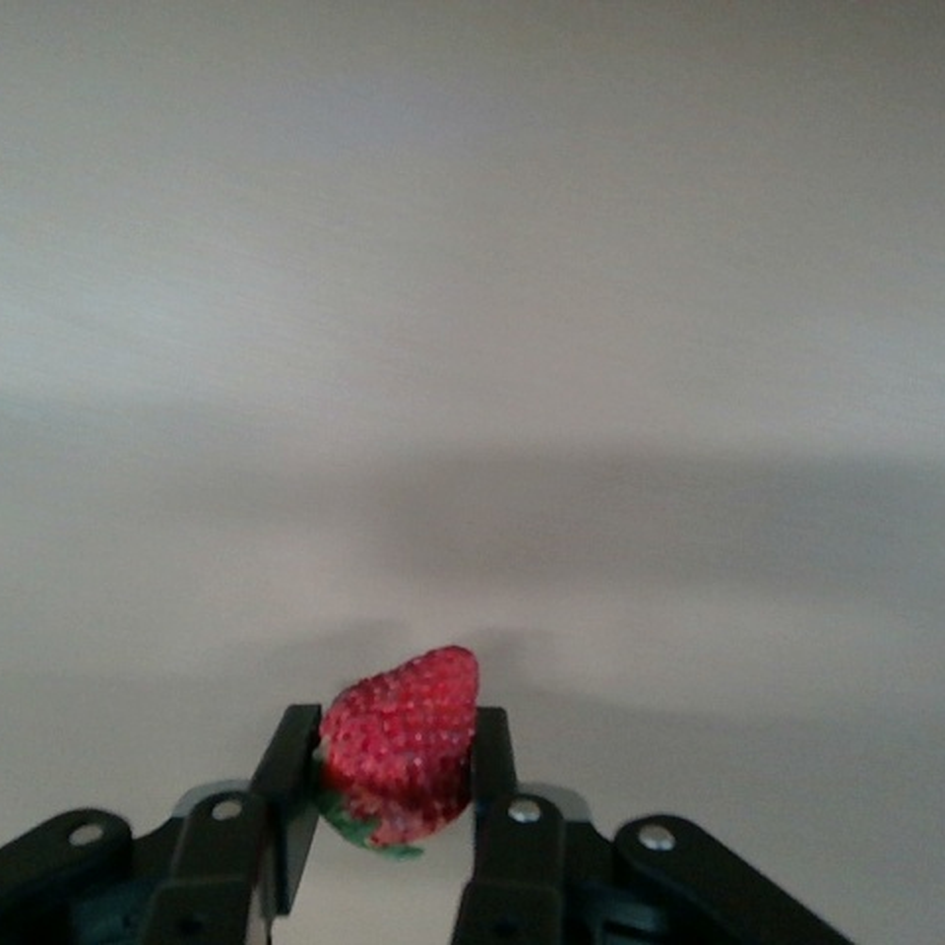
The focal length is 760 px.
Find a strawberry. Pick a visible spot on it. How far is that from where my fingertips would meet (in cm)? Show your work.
Where the fingertips would meet: at (399, 753), depth ≈ 16.4 cm
Strawberry: at (398, 729), depth ≈ 13.0 cm
Forward = object depth − fingertip depth = 13.0 − 16.4 = -3.4 cm
Right of the fingertips ≈ 0.2 cm
Down from the fingertips ≈ -1.6 cm
Straight-line distance = √(forward² + right² + down²) = √((-3.4)² + 0.2² + (-1.6)²) = 3.8 cm
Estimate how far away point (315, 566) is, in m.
0.174
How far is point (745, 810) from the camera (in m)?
0.175
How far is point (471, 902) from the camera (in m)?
0.090
